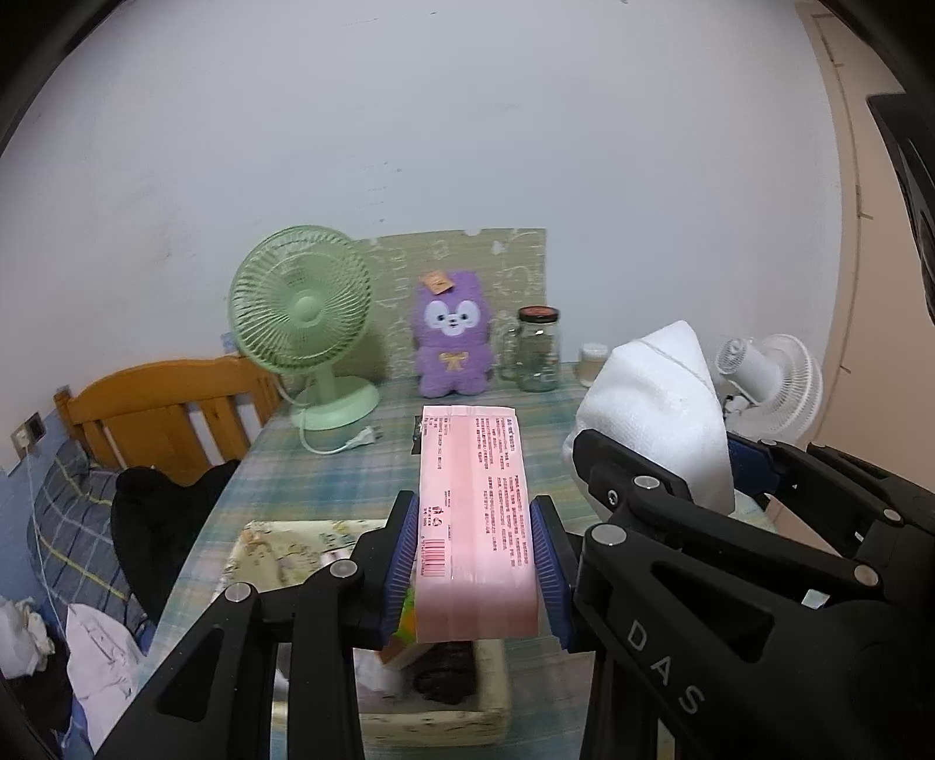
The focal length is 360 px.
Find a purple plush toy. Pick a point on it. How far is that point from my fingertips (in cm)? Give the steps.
Where the fingertips would meet: pixel (470, 503), depth ≈ 13.1 cm
Purple plush toy: pixel (452, 339), depth ≈ 59.2 cm
Ahead = object depth - fingertip depth = 59.2 - 13.1 = 46.1 cm
Right of the fingertips ≈ -3.2 cm
Down from the fingertips ≈ -15.0 cm
Straight-line distance = √(ahead² + right² + down²) = √(46.1² + (-3.2)² + (-15.0)²) = 48.6 cm
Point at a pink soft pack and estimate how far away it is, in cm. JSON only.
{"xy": [475, 503], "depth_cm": 12.0}
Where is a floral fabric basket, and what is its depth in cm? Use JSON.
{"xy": [432, 715], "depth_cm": 12.8}
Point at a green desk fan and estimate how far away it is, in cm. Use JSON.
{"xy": [303, 327], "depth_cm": 43.8}
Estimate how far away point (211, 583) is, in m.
0.284
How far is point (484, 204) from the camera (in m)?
0.574
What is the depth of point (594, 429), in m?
0.125
